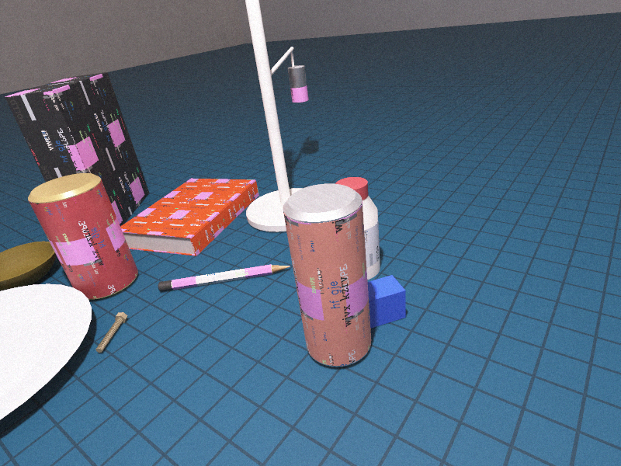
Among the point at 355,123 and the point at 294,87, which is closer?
the point at 294,87

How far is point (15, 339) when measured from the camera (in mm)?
381

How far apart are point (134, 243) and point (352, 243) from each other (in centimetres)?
36.0

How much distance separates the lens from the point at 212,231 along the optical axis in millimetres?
511

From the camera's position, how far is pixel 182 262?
47.4 cm

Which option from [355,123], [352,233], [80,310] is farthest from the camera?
[355,123]

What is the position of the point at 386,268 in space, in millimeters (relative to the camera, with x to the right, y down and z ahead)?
(78, 37, 415)

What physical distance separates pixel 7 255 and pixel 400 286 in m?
0.481

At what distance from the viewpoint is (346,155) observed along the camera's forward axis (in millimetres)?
733

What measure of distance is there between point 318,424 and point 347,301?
0.276 ft

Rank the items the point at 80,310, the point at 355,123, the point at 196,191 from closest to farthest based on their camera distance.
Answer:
the point at 80,310, the point at 196,191, the point at 355,123

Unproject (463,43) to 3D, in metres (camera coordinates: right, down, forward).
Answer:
(0.740, -0.921, 1.945)

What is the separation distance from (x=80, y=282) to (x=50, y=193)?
0.096m

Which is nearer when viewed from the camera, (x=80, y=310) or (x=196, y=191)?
(x=80, y=310)

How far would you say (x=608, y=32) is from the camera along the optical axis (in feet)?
5.479

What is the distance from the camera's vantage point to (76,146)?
495 millimetres

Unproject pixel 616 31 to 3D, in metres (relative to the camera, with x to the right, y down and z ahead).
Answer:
(1.270, -0.836, 1.662)

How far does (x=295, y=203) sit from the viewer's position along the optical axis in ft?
0.860

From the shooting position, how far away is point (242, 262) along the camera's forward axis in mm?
458

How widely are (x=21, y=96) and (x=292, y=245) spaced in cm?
41.3

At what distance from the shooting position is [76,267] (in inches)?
15.90

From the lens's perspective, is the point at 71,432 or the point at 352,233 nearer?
the point at 352,233

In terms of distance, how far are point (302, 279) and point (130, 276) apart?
254 mm
